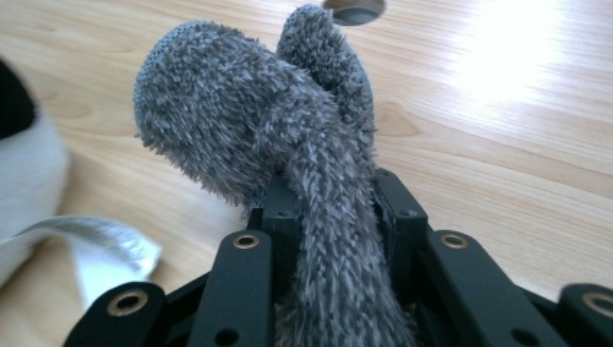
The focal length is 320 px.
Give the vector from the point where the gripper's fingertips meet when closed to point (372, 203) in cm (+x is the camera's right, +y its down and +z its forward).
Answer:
(0.9, 0.1, -2.8)

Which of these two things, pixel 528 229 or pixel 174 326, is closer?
pixel 174 326

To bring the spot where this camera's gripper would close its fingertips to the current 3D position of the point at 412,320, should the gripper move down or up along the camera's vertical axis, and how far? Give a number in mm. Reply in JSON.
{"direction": "down", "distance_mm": 27}

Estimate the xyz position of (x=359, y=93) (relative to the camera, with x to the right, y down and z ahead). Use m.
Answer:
(0.017, -0.025, 0.099)

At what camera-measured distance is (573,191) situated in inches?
5.85

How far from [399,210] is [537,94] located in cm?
16.0

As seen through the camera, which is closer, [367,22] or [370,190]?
[370,190]

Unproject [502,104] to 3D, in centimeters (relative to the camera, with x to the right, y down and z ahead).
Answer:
(11.3, -3.9, 17.9)

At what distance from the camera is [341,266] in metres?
0.07

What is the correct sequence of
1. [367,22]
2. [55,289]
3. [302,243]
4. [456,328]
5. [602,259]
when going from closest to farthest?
[456,328], [302,243], [602,259], [55,289], [367,22]

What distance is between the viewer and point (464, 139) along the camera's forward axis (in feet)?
0.56

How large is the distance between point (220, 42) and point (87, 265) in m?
0.14

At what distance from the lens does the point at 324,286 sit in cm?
6.8

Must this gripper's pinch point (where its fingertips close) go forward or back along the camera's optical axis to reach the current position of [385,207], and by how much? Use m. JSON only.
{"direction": "back", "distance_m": 0.032}

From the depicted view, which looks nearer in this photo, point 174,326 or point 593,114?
point 174,326

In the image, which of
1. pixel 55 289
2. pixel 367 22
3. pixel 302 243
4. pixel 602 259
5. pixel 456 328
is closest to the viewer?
pixel 456 328

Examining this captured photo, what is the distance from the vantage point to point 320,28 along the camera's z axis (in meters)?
0.10

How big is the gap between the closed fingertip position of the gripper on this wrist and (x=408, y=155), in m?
0.08

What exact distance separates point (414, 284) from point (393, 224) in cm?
1.5

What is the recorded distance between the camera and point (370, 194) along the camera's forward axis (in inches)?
3.35

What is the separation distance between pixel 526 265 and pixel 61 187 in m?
0.24

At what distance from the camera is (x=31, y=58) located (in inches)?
10.47

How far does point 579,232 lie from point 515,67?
0.11 metres

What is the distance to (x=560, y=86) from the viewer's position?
18.0cm

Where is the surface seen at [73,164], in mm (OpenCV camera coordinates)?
(-148, -6, 198)

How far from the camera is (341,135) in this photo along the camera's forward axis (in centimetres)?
8.7
